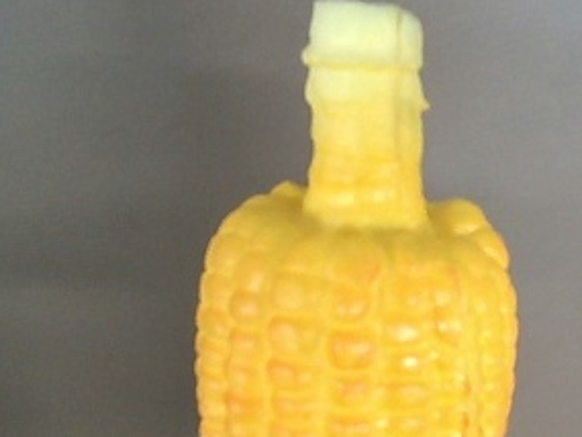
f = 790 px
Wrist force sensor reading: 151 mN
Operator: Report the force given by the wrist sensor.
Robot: 151 mN.
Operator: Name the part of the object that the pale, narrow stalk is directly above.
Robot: The wide, bumpy yellow part.
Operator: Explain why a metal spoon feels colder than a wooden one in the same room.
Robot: Metal conducts heat away from your hand faster than wood does.
Operator: Where along the depth axis is pixel 47,74, counting from the camera, in centimetres? Number only.
Robot: 29
Operator: distance camera pixel 111,23
Measure in centimetres. Number only.
Robot: 28
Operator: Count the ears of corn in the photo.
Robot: There is one ear of corn.
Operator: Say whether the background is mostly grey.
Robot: Yes, mostly grey.
Operator: distance pixel 499,180 and the corn at 358,407
Measure in centimetres. Number only.
Robot: 18
Operator: For the corn at 358,407 and pixel 172,105, whose distance to the camera is larger?
Robot: pixel 172,105
